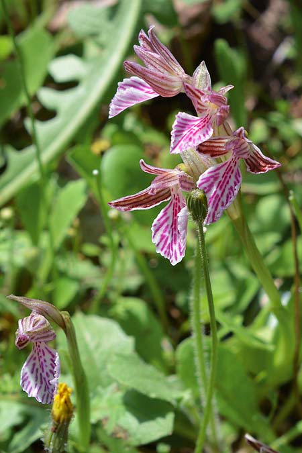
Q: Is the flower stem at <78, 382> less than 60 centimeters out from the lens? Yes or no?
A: Yes
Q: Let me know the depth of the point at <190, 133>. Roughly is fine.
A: Around 20 centimeters
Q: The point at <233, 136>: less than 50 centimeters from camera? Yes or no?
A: Yes
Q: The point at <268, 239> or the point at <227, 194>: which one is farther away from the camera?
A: The point at <268, 239>
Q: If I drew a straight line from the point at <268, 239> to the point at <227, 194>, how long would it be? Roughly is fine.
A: Around 12 centimeters
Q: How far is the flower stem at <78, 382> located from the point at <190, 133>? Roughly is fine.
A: Around 7 centimeters
